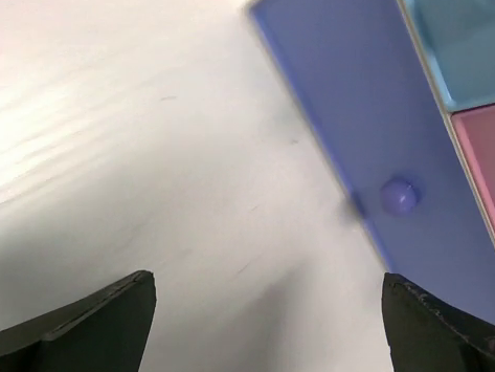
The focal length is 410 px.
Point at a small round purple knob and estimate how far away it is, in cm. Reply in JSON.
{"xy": [399, 195], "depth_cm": 20.2}
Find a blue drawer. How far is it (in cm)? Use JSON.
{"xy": [338, 40], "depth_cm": 17.9}
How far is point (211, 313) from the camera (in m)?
0.197
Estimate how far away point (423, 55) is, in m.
0.151
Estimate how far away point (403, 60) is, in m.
0.161
